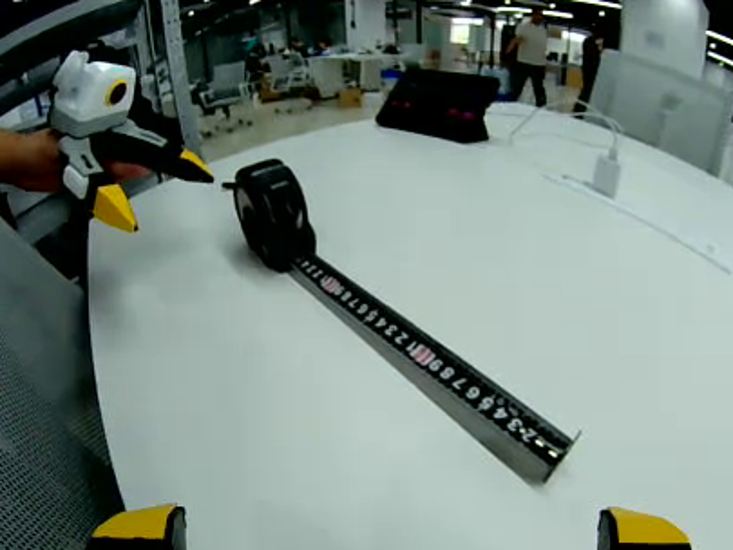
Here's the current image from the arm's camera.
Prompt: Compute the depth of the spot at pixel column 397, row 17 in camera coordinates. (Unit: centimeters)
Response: approximately 497.4 cm

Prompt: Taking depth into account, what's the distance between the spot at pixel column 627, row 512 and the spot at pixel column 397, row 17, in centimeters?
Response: approximately 640.2 cm

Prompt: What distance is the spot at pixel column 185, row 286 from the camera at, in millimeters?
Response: approximately 318 mm

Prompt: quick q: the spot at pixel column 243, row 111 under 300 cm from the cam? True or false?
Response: false

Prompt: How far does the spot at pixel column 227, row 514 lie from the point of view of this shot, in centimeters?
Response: approximately 15.1 cm

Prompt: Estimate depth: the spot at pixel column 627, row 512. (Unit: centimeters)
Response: approximately 7.8 cm

